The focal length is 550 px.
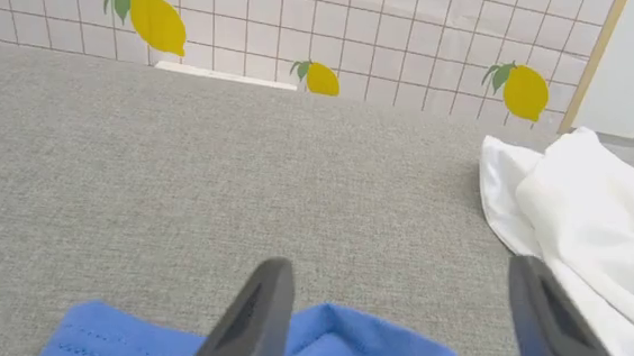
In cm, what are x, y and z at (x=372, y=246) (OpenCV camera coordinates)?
(2.6, 3.1, 24.5)

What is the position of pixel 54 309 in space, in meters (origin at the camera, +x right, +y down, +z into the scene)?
(-0.092, 0.047, 0.200)

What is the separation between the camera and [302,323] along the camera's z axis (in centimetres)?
18.1

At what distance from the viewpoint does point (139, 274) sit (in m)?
0.217

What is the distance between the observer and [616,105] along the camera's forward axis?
1.084 meters

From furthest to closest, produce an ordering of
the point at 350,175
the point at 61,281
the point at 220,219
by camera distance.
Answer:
1. the point at 350,175
2. the point at 220,219
3. the point at 61,281

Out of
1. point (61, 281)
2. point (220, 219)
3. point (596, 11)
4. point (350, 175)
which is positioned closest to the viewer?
point (61, 281)

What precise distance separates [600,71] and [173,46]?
787 mm

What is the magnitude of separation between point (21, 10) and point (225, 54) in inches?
11.96

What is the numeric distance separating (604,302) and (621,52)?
3.226 feet

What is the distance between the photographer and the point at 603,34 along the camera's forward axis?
32.86 inches

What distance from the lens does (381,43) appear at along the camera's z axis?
875mm

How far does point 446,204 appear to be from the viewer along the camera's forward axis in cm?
28.2

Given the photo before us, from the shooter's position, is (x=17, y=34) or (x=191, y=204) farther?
(x=17, y=34)

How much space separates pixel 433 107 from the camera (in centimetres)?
92.2

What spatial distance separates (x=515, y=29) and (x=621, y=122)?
0.435 meters

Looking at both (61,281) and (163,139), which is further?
(163,139)

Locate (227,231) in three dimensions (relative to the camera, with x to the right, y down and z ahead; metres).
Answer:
(-0.038, 0.024, 0.243)

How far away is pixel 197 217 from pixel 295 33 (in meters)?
0.671

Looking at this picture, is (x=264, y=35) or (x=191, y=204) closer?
(x=191, y=204)

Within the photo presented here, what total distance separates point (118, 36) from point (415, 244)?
780 millimetres

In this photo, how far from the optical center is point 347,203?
0.890 feet

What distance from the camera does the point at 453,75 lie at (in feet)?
2.927
